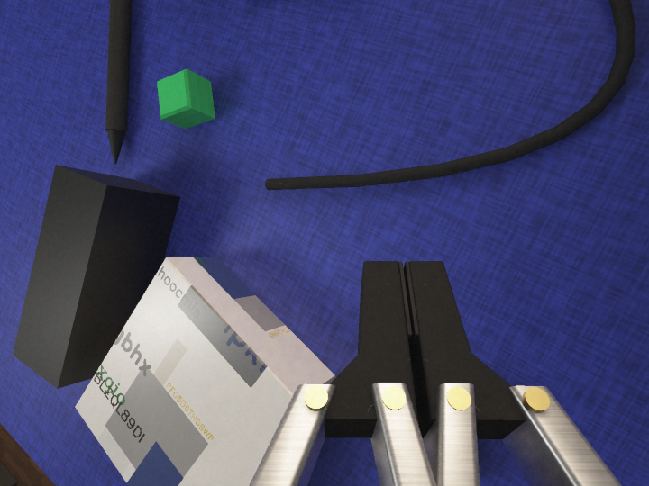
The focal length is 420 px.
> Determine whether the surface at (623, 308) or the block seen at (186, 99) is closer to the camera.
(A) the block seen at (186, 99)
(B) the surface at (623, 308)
B
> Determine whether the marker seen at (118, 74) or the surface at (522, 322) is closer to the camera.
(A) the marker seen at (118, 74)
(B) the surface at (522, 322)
B
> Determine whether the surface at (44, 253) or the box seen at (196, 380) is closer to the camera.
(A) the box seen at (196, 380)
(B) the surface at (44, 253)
A
